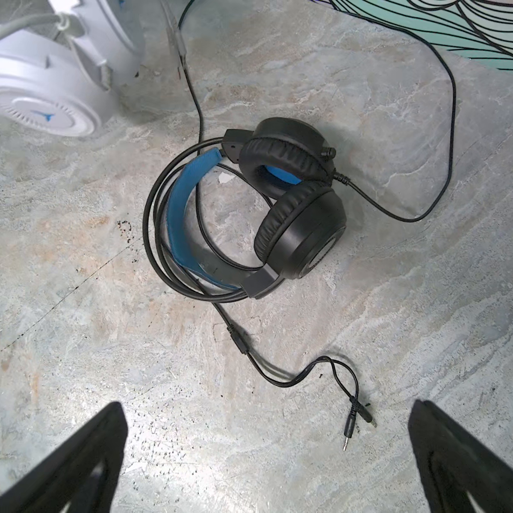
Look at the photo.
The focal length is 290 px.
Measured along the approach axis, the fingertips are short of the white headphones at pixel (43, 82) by 19.1 centimeters.
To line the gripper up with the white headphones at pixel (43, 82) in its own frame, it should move 16.8 centimeters to the left and 9.7 centimeters up.
